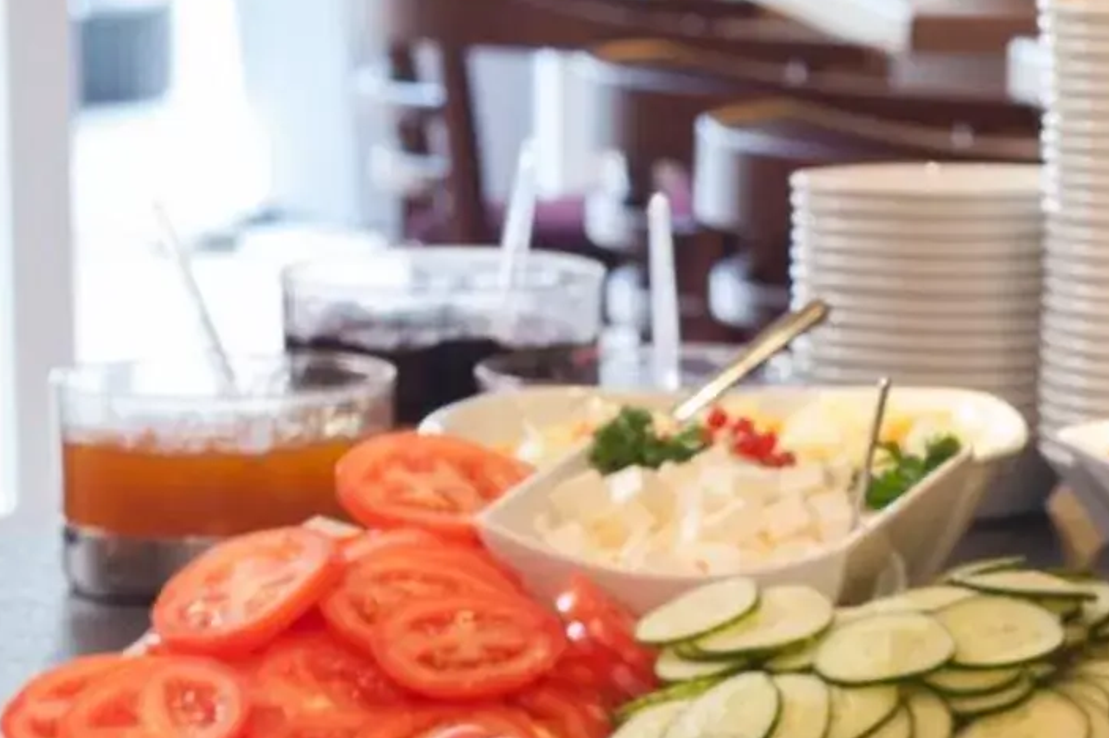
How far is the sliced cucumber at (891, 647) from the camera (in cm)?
260.2
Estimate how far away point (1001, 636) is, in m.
2.635
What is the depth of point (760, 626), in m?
2.631
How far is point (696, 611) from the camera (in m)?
2.659
